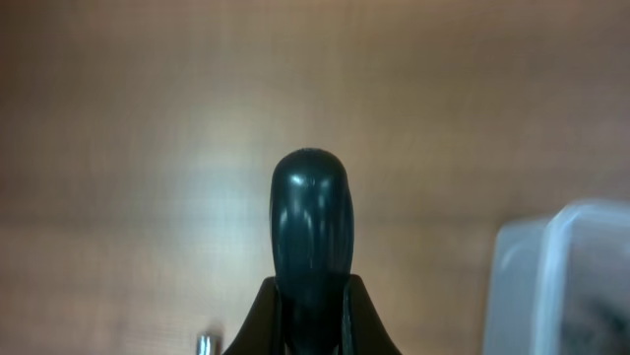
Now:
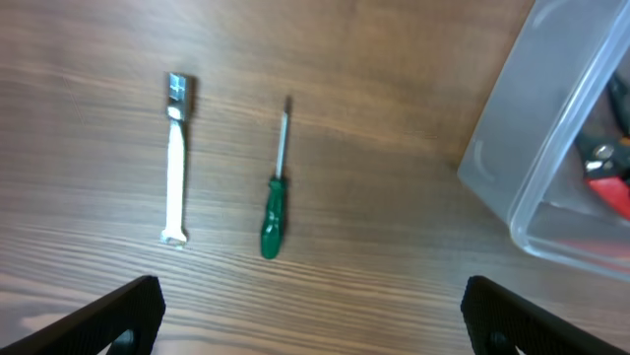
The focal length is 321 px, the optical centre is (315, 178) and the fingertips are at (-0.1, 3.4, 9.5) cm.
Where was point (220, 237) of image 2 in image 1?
out of view
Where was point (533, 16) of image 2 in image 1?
[499, 258]
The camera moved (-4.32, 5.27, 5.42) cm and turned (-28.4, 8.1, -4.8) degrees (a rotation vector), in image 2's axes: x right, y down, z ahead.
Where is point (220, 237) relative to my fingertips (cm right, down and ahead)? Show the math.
Match in image 1: out of view, so can't triangulate
Depth by eye: about 28.2 cm
Right of the camera = (x - centre x) * depth / focal length = (220 - 315) * 28.2 / 321 = -8.3 cm
Down from the camera = (y - centre y) * depth / focal length = (237 - 178) * 28.2 / 321 = 5.2 cm
Offset = (right, down, depth) - fingertips = (-8.3, 5.2, 28.2) - (-0.1, 3.4, 9.5) = (-8.2, 1.8, 18.7) cm
Between the fingers? no
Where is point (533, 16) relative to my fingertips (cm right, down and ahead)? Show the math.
Match in image 1: (499, 258)
Lens distortion: small
Corrected for the turn = (499, 258) rotated by (28.4, -8.1, 4.8) degrees = (441, 108)
Shift in x = 441 - 533 = -92 px
Pixels from centre = 441 - 315 = 126 px
Depth = (focal length * move right - pixels from centre * move ahead) / shift = (321 * (-4.32) - 126 * 5.42) / (-92) = (-1386.72 - 682.92) / (-92) = -2069.64 / (-92) = 22.5 cm
Right of the camera: about 15.5 cm
Down from the camera: about -11.6 cm
Offset = (right, down, depth) - fingertips = (15.5, -11.6, 22.5) - (-0.1, 3.4, 9.5) = (15.6, -15.0, 13.0) cm
Between the fingers? no
